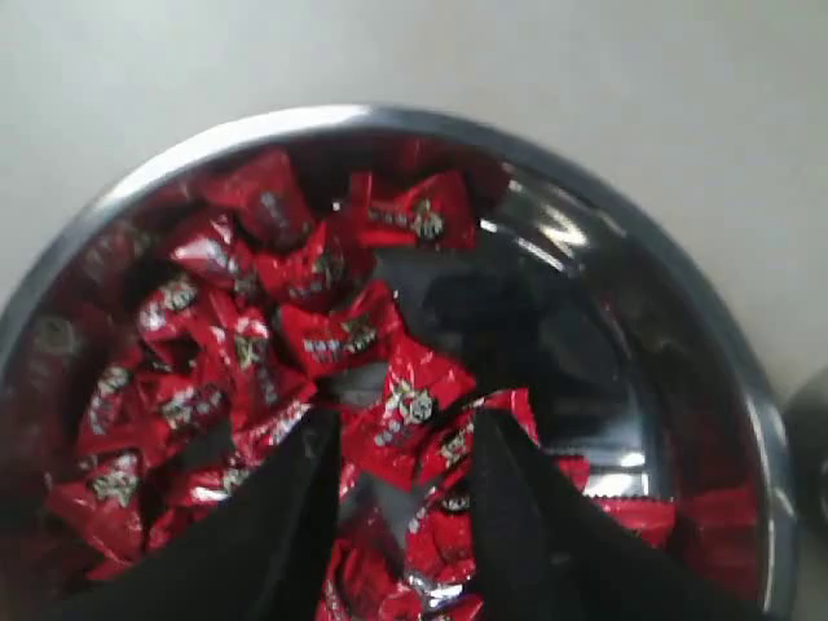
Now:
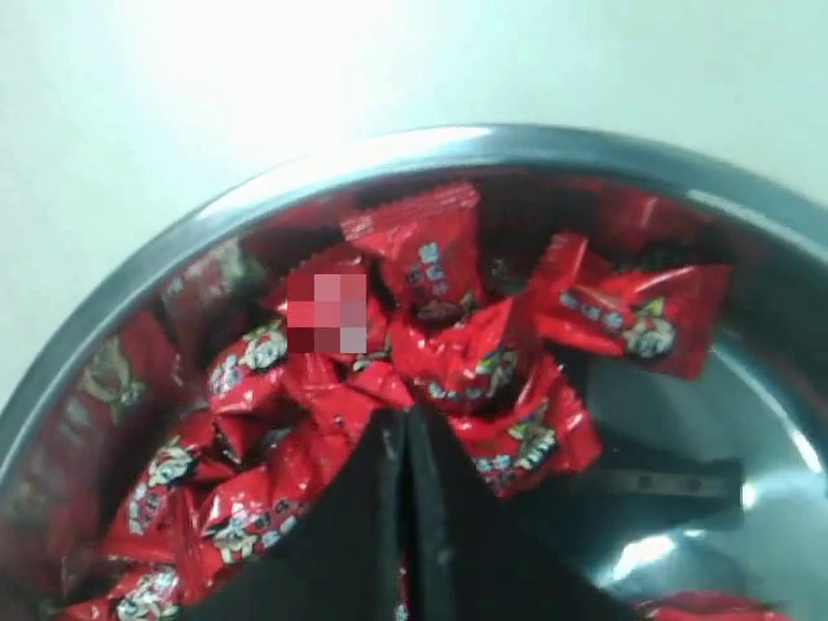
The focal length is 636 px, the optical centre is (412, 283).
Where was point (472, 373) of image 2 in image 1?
[311, 273]
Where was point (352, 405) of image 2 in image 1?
[240, 317]
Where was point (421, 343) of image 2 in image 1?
[275, 263]
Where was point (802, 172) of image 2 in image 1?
[517, 104]
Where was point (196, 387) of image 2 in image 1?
[126, 327]
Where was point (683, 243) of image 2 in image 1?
[430, 165]
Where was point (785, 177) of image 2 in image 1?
[507, 110]
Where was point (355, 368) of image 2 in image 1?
[236, 289]
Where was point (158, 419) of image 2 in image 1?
[102, 359]
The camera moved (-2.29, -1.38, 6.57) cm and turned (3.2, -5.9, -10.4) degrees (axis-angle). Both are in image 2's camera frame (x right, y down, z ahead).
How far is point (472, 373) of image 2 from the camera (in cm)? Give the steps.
In image 1: (311, 273)
Lens distortion: small
Corrected for the turn = (311, 273) rotated by (-3.2, 5.9, 10.4) degrees = (377, 296)
Disparity in x = 377 − 472 = -95 px
Pixels from centre = 377 − 412 = -35 px
Depth = (focal length × move right − pixels from centre × move ahead) / disparity = (636 × (-2.29) − (-35) × 6.57) / (-95) = (-1456.44 − (-229.95)) / (-95) = -1226.49 / (-95) = 12.9 cm
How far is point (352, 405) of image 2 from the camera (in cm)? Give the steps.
In image 1: (240, 317)
Lens distortion: small
Corrected for the turn = (240, 317) rotated by (-3.2, 5.9, 10.4) degrees = (301, 326)
Disparity in y = 326 − 405 = -79 px
Pixels from centre = 326 − 283 = 43 px
Depth = (focal length × move down − pixels from centre × move ahead) / disparity = (636 × (-1.38) − 43 × 6.57) / (-79) = (-877.68 − 282.51) / (-79) = -1160.19 / (-79) = 14.7 cm
